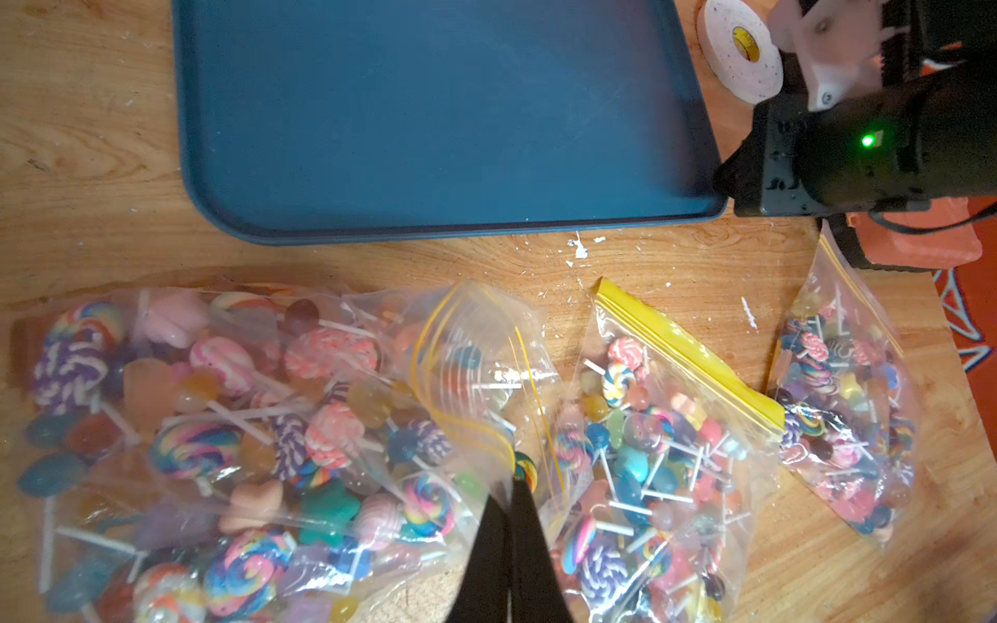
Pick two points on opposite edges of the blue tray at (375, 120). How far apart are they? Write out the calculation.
Actual span ≈ 39.2 cm
Edges: (179, 122), (709, 122)
Span in the image = 709 − 179 = 530 px
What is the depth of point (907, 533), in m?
0.322
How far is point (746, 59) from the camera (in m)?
0.392
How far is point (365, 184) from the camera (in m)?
0.203
